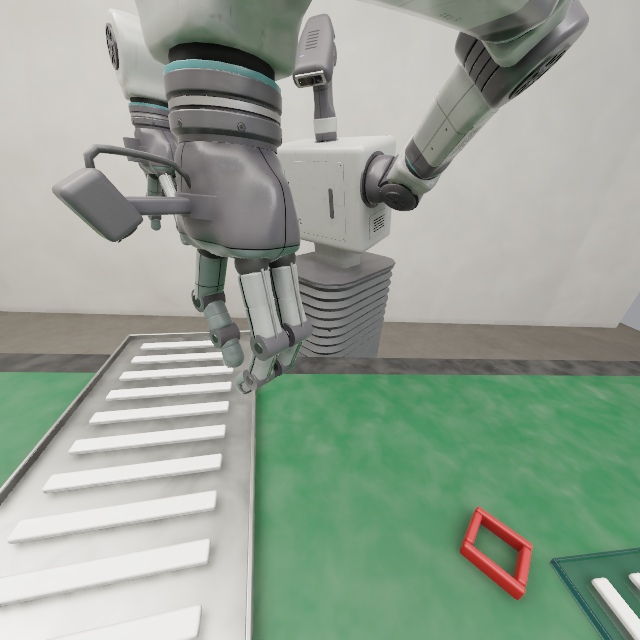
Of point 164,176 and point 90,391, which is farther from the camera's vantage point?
point 90,391

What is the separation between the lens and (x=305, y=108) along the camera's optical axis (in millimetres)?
1697

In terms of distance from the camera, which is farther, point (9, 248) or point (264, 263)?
point (9, 248)

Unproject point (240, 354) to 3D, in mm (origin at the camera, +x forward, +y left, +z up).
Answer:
(226, 67, -29)

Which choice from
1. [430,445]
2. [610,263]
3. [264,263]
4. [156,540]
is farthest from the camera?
[610,263]

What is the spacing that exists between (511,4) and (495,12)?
12mm

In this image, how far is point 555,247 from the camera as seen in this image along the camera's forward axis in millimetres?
2258

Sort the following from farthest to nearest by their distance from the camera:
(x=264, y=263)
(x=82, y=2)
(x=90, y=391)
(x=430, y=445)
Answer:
(x=82, y=2) > (x=90, y=391) > (x=430, y=445) > (x=264, y=263)

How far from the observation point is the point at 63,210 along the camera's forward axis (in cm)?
185.0

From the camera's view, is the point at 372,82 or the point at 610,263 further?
the point at 610,263

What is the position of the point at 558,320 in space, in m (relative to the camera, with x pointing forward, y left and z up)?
(2.607, -2.322, -0.005)

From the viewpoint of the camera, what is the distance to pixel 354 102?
1.702m

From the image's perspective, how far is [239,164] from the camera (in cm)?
13.3

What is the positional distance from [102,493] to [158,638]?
0.558ft

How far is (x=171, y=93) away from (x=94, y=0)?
7.643ft

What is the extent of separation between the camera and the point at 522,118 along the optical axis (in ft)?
5.951

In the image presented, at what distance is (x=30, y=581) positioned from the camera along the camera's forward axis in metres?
0.237

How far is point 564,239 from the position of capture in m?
2.232

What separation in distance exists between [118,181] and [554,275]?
3525 millimetres

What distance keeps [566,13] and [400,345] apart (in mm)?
1949

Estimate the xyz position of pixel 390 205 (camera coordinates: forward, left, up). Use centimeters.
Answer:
(67.2, -17.7, 28.7)

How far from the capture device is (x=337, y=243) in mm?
818

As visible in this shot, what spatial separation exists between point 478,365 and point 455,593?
0.453 metres
